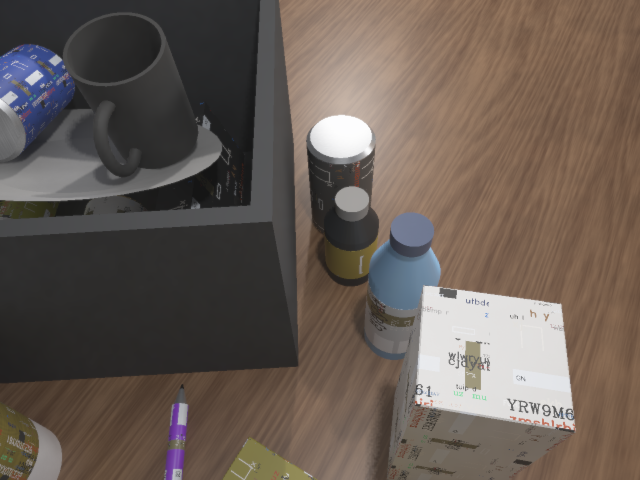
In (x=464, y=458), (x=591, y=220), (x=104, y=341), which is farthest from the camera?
(x=591, y=220)

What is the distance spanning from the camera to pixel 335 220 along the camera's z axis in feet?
1.476

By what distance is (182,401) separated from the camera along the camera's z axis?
435mm

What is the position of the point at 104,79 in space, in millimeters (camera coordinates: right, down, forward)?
(-182, -135, 418)

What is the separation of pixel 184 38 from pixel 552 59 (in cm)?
53.1

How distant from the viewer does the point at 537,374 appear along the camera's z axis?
255 mm

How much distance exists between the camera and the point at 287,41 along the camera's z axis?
77.5 centimetres

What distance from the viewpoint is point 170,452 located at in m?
0.409

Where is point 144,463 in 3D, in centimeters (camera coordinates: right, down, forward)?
(-14.8, 18.8, 41.8)

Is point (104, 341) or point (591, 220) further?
point (591, 220)

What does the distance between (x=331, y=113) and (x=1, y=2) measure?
380 millimetres

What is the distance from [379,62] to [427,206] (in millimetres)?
281

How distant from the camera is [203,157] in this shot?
445 millimetres

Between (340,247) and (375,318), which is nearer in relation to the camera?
(375,318)

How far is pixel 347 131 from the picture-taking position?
47.0cm

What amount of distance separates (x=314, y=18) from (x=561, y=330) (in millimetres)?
695

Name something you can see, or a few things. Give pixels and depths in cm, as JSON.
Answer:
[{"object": "box", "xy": [480, 388], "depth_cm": 25.2}, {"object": "mug", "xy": [137, 102], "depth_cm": 37.0}]

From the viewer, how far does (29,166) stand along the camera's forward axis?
0.426m
